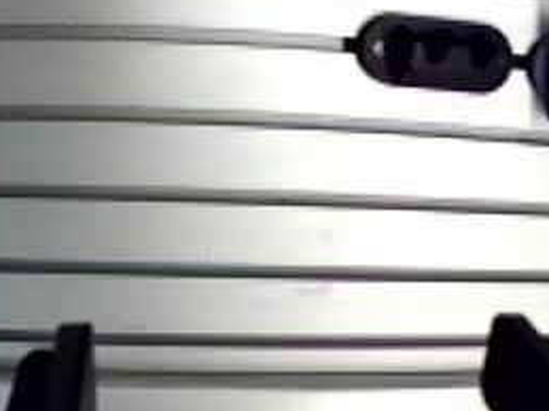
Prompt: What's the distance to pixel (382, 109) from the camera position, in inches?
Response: 20.3

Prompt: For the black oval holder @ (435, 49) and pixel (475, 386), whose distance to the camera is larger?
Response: pixel (475, 386)

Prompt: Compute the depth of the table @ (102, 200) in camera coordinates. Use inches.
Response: 19.7

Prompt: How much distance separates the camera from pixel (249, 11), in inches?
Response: 19.0

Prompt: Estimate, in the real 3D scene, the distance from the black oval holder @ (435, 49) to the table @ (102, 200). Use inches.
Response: 9.0

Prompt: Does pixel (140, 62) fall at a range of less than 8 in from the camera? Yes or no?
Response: No.

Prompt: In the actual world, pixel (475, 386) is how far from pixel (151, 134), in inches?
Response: 11.6

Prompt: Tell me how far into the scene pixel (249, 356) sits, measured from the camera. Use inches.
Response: 21.5

